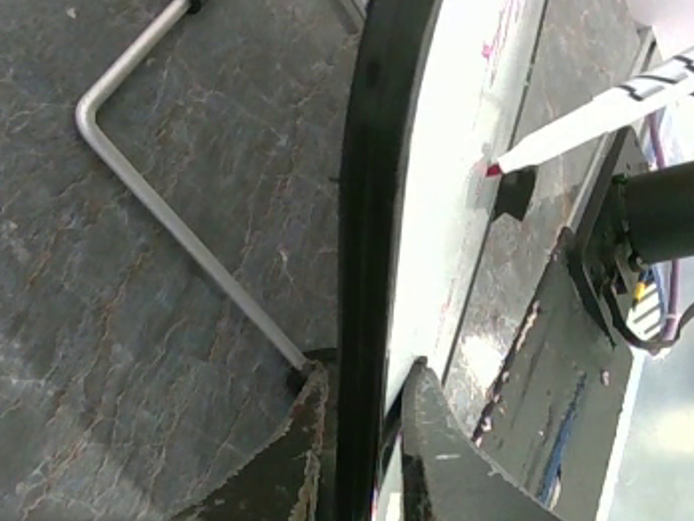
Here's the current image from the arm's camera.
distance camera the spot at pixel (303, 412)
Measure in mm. Approximately 126 millimeters.
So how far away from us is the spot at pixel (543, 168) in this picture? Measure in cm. I'd say 46 centimeters.
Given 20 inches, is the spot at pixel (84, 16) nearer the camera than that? Yes
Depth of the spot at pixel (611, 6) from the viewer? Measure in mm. The depth is 660 millimeters.
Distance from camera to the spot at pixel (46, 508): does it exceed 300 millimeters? No
